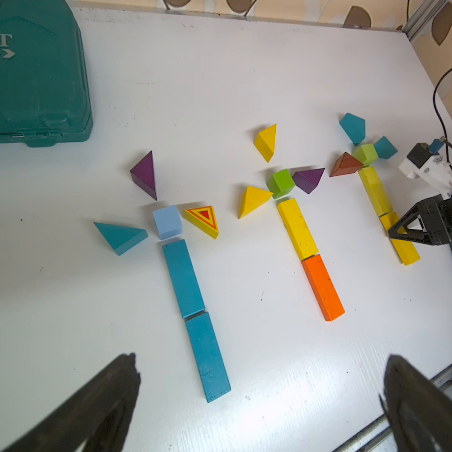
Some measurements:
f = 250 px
<question>The teal wedge located at (121, 237) — how far ahead of the fingertips along the approach axis?</question>
<answer>197 millimeters</answer>
<question>Where does the teal wedge located at (121, 237) sit laterally compared with the fingertips?</question>
<answer>164 millimeters to the left</answer>
<question>What distance along the pointing axis separates the jaws from the pale blue cube located at (167, 221)?</question>
<answer>224 millimeters</answer>
<question>Quick one: lateral offset from the jaws to the pale blue cube located at (167, 221)?</question>
<answer>118 millimeters to the left</answer>
<question>My fingers vs the yellow bar located at (297, 227): how far apart, left to right?</question>
<answer>56 millimeters to the right</answer>
